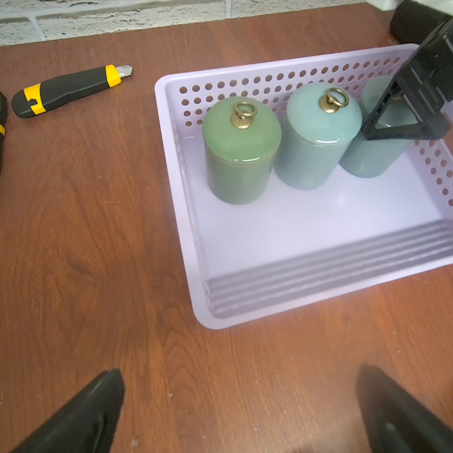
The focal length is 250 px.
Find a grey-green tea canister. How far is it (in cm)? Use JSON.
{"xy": [241, 128], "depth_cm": 24.5}
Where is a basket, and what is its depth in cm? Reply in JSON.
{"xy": [334, 239], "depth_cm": 31.1}
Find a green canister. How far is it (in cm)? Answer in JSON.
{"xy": [367, 159], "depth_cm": 31.3}
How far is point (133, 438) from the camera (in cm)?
23.2
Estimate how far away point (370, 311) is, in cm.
28.6
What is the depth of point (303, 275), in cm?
29.4
